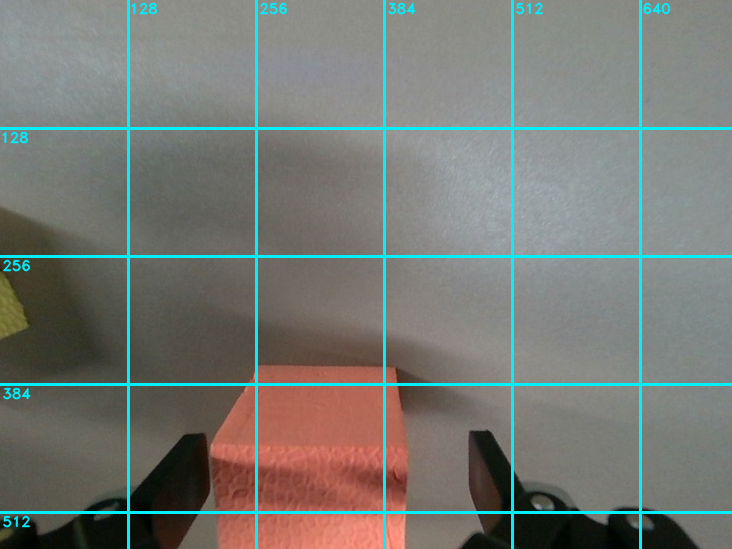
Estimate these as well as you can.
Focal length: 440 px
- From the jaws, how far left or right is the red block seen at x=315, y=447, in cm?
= left 0.5
